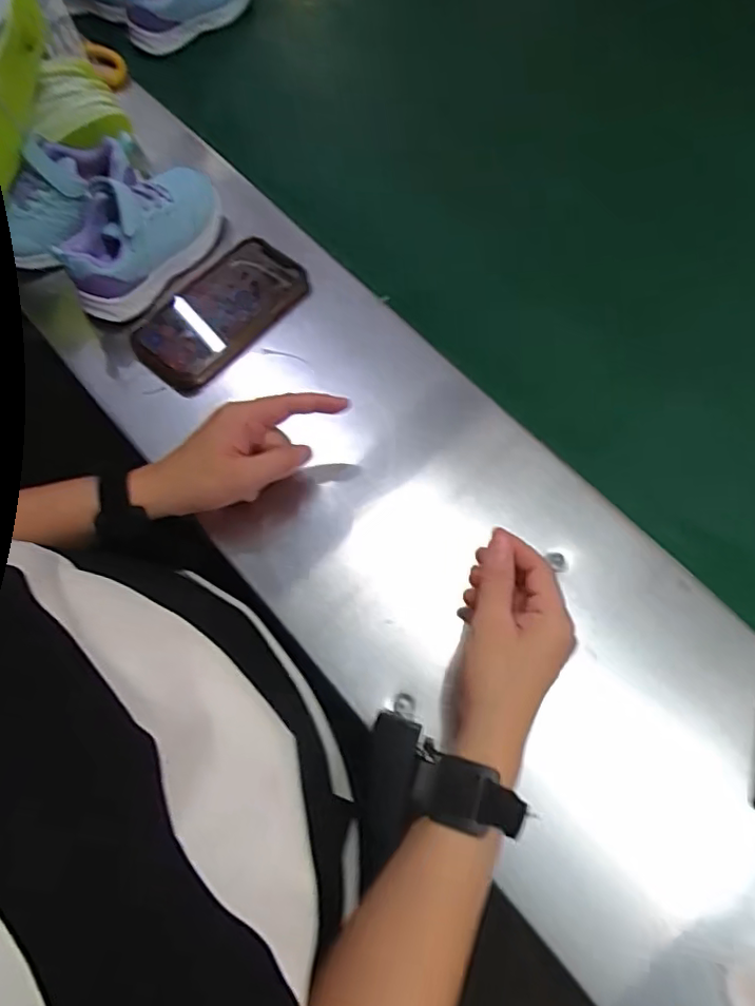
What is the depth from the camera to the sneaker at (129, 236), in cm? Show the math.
Opposite edges: (79, 300), (210, 180)
Real span across the line of sight ≈ 15.1 cm
Span in pixels = sqrt((210 - 79)^2 + (300 - 180)^2) = 178 px
Focal length ≈ 630 px
Depth = focal length * real span / span in pixels = 630 * 15.1 / 178 = 53.4 cm
